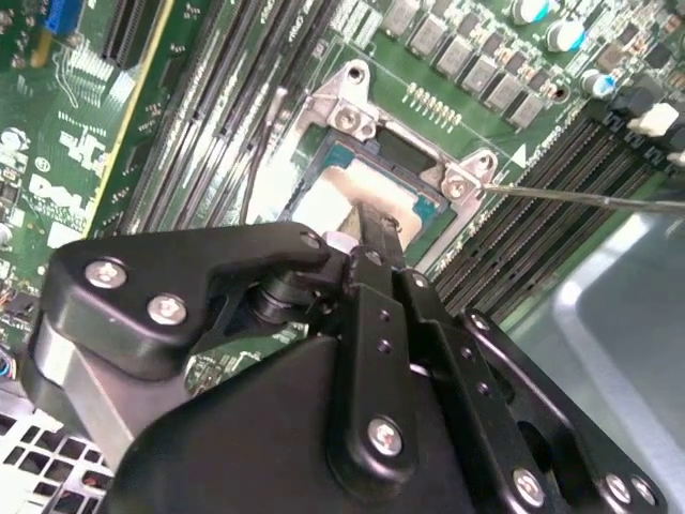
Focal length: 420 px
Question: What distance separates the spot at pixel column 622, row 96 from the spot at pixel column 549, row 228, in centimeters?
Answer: 5.3

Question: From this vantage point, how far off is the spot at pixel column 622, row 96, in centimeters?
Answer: 13.4

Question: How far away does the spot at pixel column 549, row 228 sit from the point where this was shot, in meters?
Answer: 0.167

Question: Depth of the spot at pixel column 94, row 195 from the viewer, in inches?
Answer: 6.5

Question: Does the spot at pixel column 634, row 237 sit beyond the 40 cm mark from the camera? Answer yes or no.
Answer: no

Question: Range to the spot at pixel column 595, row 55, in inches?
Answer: 5.5

